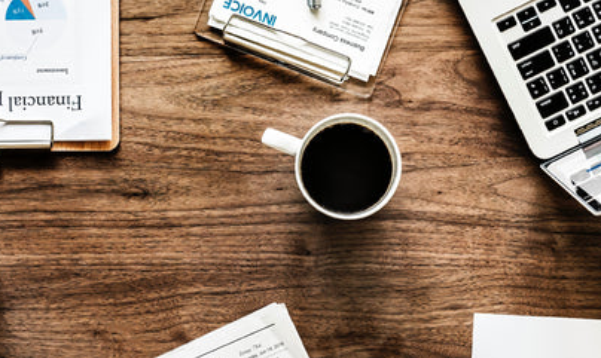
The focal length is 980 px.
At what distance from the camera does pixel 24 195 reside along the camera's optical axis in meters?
0.97

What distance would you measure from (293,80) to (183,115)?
0.12 meters

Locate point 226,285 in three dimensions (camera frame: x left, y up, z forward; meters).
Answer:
(0.07, -0.11, 0.98)

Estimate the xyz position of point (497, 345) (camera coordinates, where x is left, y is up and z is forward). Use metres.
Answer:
(-0.20, -0.17, 0.99)

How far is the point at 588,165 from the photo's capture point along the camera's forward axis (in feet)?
3.12

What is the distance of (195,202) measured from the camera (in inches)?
38.5

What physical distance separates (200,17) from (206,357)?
1.12 ft

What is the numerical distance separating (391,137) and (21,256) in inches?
15.2

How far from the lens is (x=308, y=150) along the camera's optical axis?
3.09ft

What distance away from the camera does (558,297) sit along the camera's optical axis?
994 millimetres

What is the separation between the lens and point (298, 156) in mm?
924

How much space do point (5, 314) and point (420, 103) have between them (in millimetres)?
469

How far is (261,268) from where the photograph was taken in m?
0.98

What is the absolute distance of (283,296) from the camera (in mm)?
979

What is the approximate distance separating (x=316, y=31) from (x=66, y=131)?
0.88 feet

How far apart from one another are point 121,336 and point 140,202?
0.45ft

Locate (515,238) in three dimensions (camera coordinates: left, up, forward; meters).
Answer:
(-0.21, -0.06, 0.99)

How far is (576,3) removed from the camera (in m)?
0.97
